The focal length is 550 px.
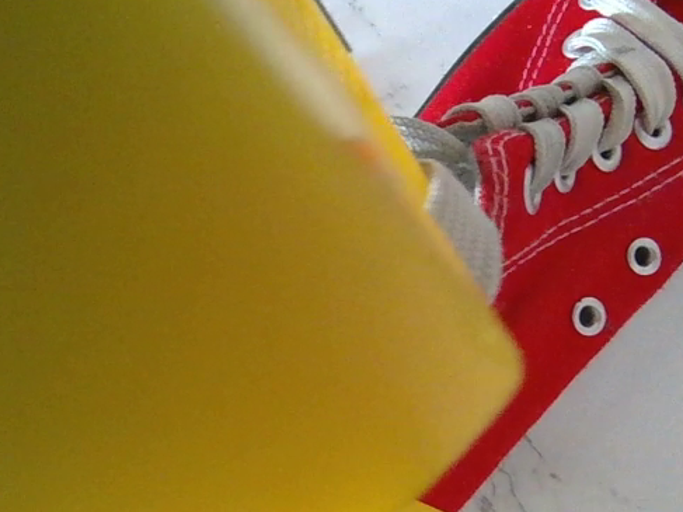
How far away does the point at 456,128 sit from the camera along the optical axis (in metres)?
0.11

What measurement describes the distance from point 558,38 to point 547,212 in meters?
0.06

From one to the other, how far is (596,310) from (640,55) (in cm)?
6.0

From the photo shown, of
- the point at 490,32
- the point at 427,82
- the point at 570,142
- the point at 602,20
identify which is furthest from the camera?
the point at 427,82

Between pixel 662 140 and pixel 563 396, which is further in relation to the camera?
pixel 563 396

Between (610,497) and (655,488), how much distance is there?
0.01m

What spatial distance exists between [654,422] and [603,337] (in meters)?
0.04

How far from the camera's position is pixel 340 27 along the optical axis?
214 mm

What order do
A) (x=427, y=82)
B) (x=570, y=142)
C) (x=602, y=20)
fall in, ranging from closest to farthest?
(x=570, y=142)
(x=602, y=20)
(x=427, y=82)

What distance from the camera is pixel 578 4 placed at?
154 millimetres

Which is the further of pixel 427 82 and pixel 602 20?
pixel 427 82

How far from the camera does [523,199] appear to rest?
111 mm

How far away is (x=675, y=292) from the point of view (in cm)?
15.7

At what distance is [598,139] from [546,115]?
15 millimetres

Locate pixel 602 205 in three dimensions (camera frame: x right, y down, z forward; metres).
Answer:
(0.057, -0.011, 0.124)

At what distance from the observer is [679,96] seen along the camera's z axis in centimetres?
13.2

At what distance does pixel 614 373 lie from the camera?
15.1cm

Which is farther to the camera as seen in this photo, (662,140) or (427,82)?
(427,82)

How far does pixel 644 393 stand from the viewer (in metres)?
0.15

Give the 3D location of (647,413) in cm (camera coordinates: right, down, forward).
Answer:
(8.0, 4.1, 14.6)

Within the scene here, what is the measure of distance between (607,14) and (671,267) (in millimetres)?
67

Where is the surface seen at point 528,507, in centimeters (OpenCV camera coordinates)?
(4.8, 6.5, 14.1)

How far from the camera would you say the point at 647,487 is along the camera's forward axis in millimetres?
139
